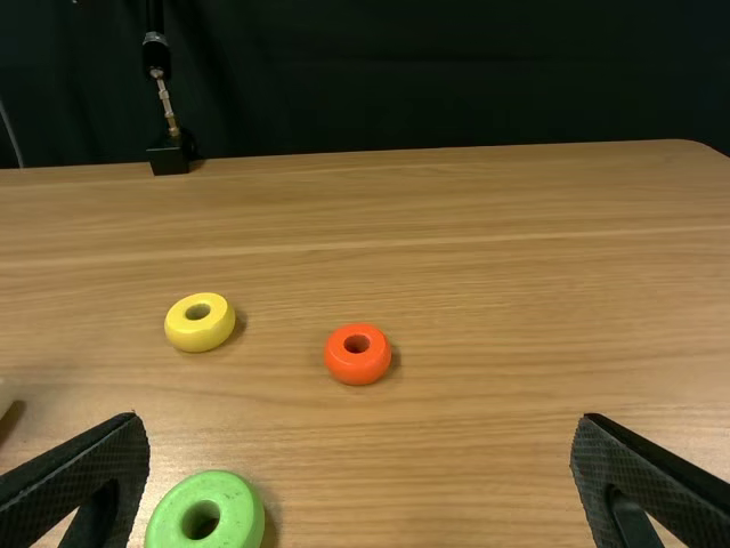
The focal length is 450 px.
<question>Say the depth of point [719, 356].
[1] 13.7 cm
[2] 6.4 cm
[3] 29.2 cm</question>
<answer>[3]</answer>
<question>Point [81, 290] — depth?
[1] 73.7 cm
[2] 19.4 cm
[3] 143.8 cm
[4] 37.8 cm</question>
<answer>[4]</answer>
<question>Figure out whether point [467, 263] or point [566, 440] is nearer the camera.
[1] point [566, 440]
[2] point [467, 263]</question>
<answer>[1]</answer>
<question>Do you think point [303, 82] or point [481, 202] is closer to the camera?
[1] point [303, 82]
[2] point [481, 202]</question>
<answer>[2]</answer>
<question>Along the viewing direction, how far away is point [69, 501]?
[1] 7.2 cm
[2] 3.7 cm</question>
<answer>[1]</answer>
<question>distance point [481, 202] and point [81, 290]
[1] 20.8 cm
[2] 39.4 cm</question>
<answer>[2]</answer>
